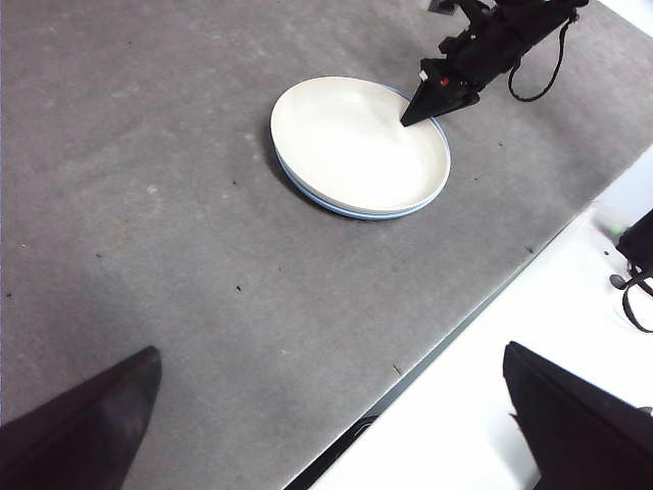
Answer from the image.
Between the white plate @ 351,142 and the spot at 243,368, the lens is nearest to the spot at 243,368.
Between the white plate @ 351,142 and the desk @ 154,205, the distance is 0.226 m.
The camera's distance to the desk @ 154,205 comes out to 0.447 m.
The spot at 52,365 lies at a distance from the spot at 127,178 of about 0.189 m.
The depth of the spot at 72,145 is 0.465 m.
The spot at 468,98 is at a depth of 0.537 m.
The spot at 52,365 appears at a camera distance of 0.354 m.
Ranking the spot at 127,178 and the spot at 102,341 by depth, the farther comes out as the spot at 127,178.
